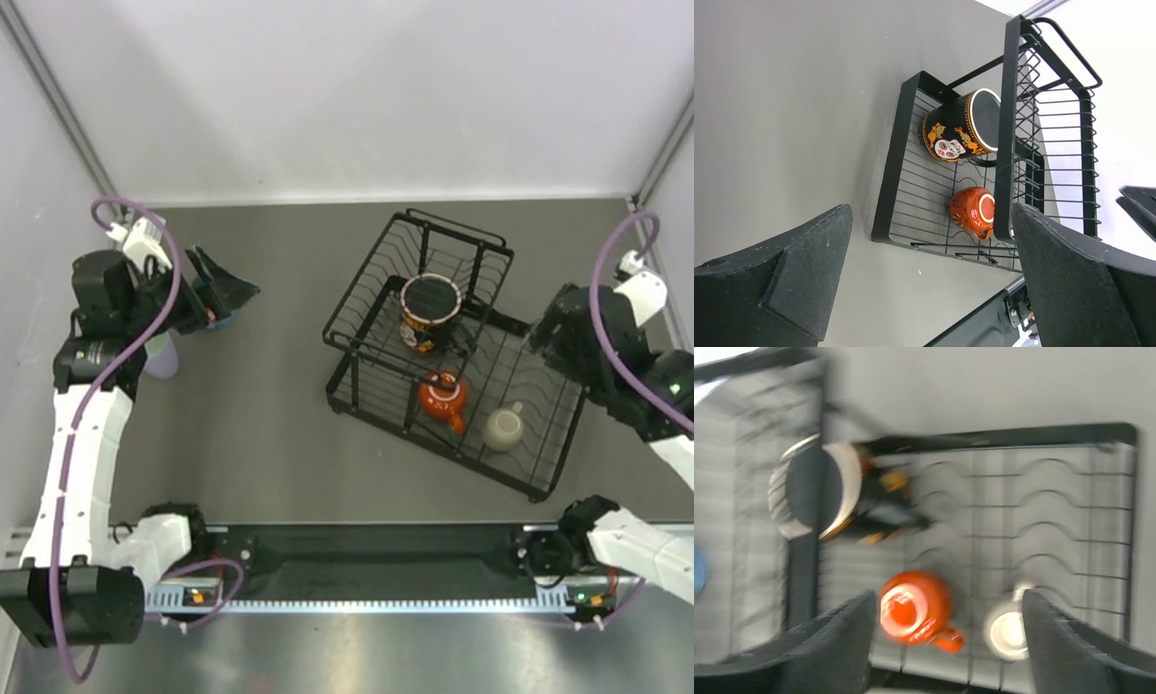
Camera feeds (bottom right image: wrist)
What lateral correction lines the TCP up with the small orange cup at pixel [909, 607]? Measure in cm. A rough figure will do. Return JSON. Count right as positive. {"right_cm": -4}
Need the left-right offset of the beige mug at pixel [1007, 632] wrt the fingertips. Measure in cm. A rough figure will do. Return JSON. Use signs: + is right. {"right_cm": 5}
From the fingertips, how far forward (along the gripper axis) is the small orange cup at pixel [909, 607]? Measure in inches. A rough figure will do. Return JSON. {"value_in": 4}
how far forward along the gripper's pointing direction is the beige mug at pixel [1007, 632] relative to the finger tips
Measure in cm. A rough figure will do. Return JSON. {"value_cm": 6}
